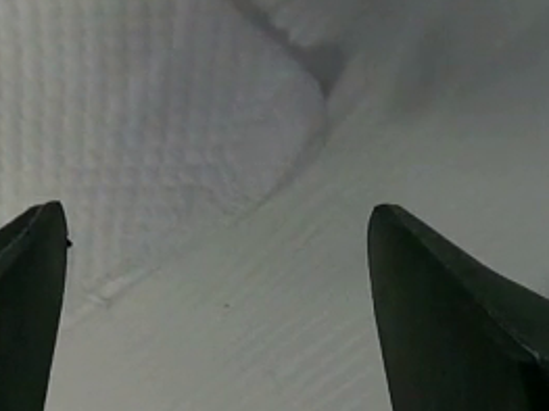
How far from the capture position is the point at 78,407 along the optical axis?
0.23m

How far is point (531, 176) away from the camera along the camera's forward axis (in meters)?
0.17

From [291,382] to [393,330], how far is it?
8.7cm

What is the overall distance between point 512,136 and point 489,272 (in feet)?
0.19

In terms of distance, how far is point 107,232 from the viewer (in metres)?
0.19

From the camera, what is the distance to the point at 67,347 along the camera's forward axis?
0.22 metres

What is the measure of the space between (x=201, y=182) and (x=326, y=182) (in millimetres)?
27

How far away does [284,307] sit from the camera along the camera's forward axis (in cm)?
19.9

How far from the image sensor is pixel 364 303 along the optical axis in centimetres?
19.6

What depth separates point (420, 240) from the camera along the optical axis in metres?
0.12

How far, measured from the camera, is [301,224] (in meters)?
0.18

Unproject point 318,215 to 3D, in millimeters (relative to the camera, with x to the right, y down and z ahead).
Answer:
(9, 2, 181)

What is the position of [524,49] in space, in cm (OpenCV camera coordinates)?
(4.6, -2.9, 15.2)

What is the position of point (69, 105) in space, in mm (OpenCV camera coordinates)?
(-43, -21, 168)

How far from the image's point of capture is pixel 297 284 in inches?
7.65
